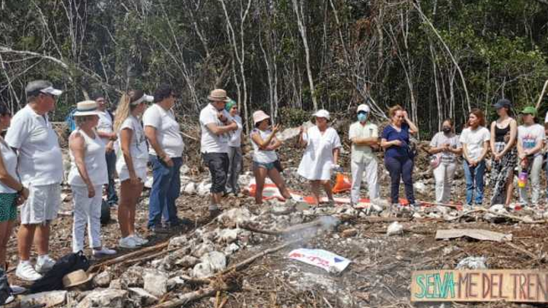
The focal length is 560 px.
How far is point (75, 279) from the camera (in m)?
4.500
